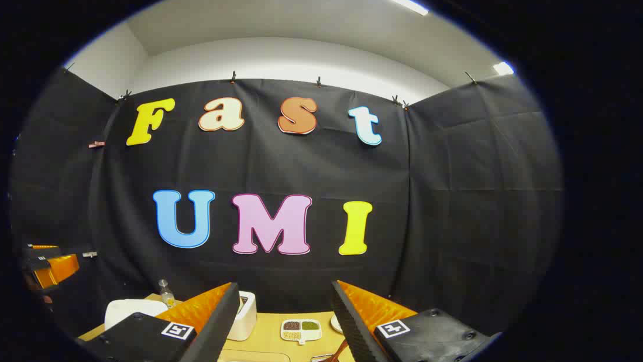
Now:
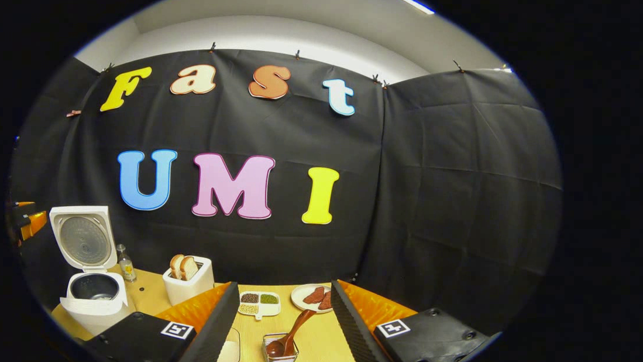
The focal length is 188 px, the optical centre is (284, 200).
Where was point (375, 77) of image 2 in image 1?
[395, 98]
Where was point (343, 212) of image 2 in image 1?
[376, 241]
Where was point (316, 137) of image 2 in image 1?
[349, 171]
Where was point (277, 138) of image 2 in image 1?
[311, 174]
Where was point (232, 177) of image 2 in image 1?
[271, 217]
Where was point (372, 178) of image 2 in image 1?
[403, 205]
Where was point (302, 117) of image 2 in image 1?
[333, 151]
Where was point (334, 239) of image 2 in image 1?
[370, 267]
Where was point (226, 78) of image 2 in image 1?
[253, 112]
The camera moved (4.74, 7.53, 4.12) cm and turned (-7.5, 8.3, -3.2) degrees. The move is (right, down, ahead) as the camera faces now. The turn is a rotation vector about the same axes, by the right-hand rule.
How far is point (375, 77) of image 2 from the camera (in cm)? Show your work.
In image 1: (395, 98)
Lens distortion: too large to triangulate
Depth ≈ 88.5 cm
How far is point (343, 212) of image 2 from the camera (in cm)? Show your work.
In image 1: (376, 241)
Lens distortion: too large to triangulate
Depth ≈ 90.8 cm
